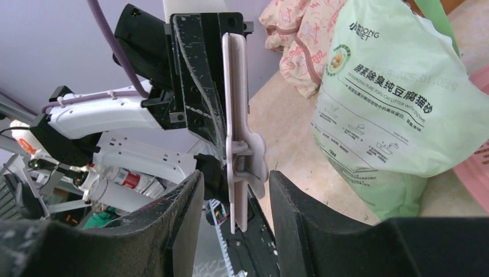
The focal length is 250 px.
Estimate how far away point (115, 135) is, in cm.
48.4
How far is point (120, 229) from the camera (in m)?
0.064
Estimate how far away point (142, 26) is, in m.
0.265
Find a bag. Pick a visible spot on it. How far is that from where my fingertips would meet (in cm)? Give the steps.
Where the fingertips would meet: pixel (237, 174), depth ≈ 14.9 cm
Bag: pixel (401, 116), depth ≈ 30.1 cm
Forward = object depth - fingertip depth = 30.1 - 14.9 = 15.2 cm
Right of the fingertips ≈ 19.5 cm
Down from the fingertips ≈ -4.9 cm
Distance = √(forward² + right² + down²) = √(15.2² + 19.5² + (-4.9)²) = 25.2 cm
